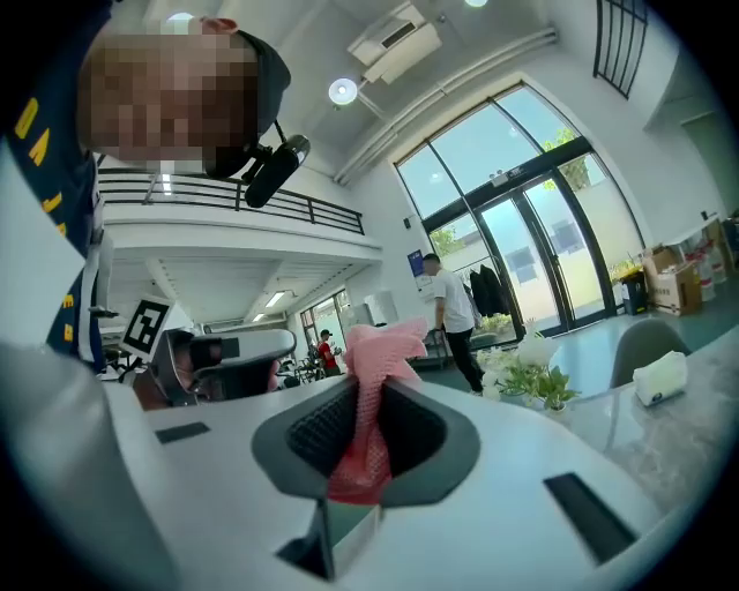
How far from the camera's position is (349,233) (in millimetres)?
3263

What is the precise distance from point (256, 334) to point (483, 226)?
3.575m

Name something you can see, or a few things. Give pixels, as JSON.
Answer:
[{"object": "grey chair", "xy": [647, 341]}, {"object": "cloth", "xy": [380, 345]}]

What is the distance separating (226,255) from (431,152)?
14.396 feet

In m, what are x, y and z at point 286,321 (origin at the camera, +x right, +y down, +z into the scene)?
(-3.180, 1.160, 6.284)

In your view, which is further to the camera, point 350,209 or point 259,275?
point 350,209

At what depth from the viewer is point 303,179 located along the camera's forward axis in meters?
3.458

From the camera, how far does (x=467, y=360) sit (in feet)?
5.528

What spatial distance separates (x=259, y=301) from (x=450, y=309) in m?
4.744

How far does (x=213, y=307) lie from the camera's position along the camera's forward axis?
3.943 meters

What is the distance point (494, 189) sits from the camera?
2471 millimetres

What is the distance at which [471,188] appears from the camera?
9.040 feet

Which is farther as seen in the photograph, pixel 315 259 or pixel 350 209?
pixel 350 209

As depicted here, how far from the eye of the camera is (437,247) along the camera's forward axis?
3.327 metres

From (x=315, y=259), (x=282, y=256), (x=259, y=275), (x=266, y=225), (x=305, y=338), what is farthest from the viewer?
(x=305, y=338)

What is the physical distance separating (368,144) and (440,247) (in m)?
2.921

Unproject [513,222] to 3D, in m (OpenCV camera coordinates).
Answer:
(2.487, -1.199, 2.380)

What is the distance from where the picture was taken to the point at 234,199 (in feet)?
6.968
